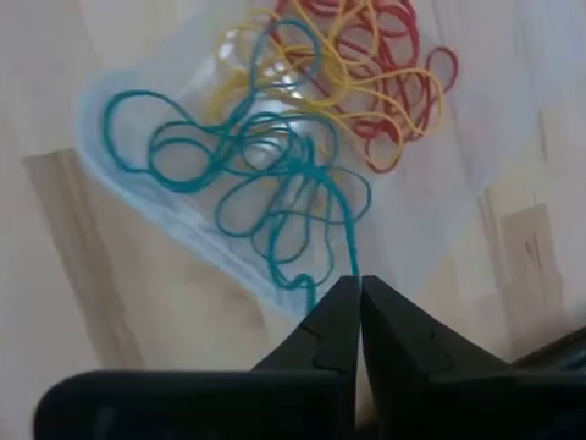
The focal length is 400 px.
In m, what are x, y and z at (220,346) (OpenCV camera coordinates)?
(-0.041, 0.072, 0.228)

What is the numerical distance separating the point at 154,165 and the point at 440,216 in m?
0.18

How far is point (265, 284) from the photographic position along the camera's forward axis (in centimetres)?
23.2

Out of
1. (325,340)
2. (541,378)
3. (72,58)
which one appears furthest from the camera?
(72,58)

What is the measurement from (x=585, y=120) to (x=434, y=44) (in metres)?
0.14

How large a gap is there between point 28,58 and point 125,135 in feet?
0.18

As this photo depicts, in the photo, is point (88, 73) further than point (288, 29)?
No

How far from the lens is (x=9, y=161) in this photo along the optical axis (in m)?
0.20

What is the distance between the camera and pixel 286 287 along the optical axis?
0.23 metres

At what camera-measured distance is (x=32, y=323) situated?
0.20 metres

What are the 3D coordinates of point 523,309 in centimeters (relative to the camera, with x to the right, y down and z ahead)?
(17.1, 6.7, 28.0)

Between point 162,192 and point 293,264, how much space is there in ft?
0.27

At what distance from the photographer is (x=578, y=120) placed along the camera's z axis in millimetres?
283

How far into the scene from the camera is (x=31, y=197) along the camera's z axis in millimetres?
202

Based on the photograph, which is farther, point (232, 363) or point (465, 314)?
point (465, 314)

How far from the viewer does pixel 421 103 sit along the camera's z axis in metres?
0.24

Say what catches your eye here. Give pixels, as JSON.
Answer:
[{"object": "teal band", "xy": [294, 207]}]

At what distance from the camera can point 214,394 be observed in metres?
0.04
